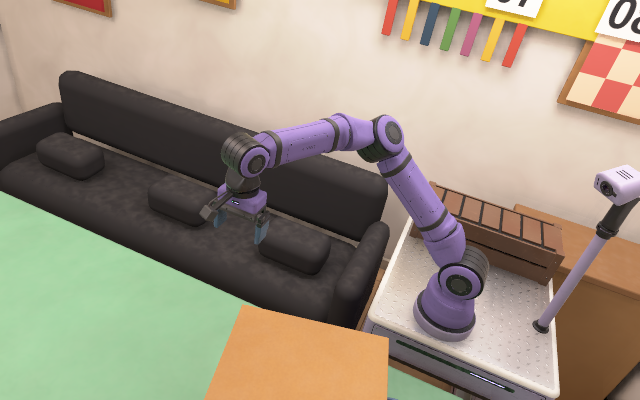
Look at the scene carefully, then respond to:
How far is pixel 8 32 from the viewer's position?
3259 mm

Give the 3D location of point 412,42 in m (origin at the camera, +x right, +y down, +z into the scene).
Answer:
(0.466, -0.793, 2.196)

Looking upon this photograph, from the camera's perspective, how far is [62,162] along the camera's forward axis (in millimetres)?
2510

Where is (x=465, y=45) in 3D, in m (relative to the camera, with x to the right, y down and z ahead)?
(0.690, -0.733, 2.068)

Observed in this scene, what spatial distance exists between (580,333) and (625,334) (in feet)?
0.56

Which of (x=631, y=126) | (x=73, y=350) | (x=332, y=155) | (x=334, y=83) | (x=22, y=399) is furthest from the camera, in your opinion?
(x=332, y=155)

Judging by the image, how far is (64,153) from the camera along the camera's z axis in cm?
250.6

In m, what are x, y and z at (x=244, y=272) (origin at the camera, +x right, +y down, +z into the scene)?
(-0.384, 0.368, 2.215)

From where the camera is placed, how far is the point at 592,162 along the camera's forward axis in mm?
2143

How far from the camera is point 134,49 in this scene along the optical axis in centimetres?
288.6

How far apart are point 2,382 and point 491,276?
4.967 feet

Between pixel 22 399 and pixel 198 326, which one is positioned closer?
pixel 22 399

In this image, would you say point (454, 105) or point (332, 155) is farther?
point (332, 155)

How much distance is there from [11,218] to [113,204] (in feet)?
2.90

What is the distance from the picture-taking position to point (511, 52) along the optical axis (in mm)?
2008

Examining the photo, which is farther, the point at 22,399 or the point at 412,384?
the point at 412,384

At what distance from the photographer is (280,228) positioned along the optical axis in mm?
2236

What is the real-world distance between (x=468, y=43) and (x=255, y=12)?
3.837 ft

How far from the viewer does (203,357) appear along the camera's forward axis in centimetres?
124.6

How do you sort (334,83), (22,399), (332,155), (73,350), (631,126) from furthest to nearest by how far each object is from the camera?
(332,155) → (334,83) → (631,126) → (73,350) → (22,399)

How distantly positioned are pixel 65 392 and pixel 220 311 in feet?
1.49

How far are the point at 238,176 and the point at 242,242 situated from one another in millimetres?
1533

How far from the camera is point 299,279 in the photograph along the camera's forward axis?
221.2cm
